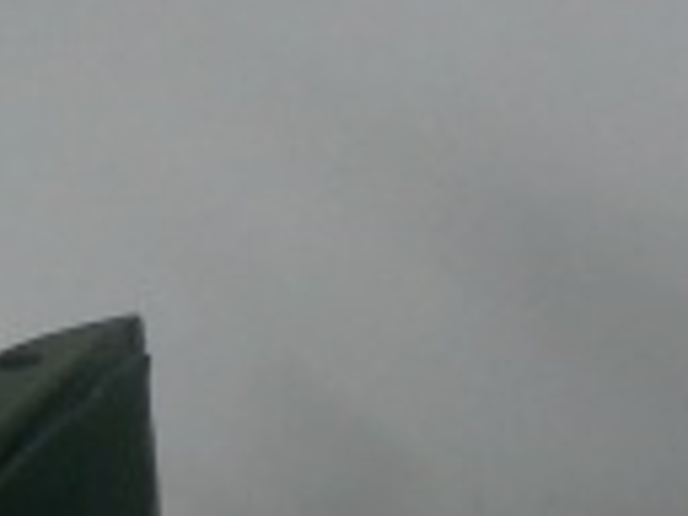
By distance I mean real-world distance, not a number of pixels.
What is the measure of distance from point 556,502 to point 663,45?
7.0 cm

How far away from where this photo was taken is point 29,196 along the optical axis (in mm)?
171

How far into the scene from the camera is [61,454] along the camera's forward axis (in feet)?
0.263

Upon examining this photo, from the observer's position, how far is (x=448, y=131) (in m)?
0.165

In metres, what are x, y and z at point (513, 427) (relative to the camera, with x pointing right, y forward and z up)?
(0.021, 0.141, -0.021)

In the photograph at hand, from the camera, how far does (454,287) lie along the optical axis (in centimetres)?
15.2

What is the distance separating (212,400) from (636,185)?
6.2cm

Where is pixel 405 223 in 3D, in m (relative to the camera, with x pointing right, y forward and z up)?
(0.009, 0.158, 0.005)

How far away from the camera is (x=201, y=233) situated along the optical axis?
0.535 feet

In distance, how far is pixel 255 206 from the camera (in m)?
0.164

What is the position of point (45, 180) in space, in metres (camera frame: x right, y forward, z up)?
(-0.041, 0.172, 0.011)

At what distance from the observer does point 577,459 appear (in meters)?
0.137

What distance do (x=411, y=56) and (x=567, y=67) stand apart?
0.023 m

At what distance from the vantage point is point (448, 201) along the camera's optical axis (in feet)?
0.521

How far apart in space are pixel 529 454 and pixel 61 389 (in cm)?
7.2

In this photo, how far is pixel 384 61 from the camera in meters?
0.173
